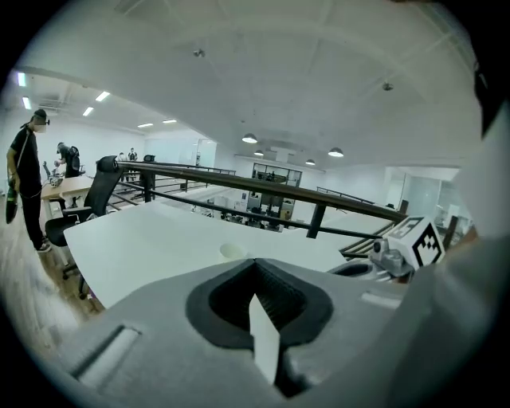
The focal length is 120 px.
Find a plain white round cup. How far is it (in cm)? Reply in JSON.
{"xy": [231, 253], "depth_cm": 35.0}
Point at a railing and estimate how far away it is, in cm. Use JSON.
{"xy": [147, 170], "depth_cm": 82.1}
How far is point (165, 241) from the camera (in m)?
0.399
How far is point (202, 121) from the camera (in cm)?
325.0
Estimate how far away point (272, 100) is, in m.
3.180
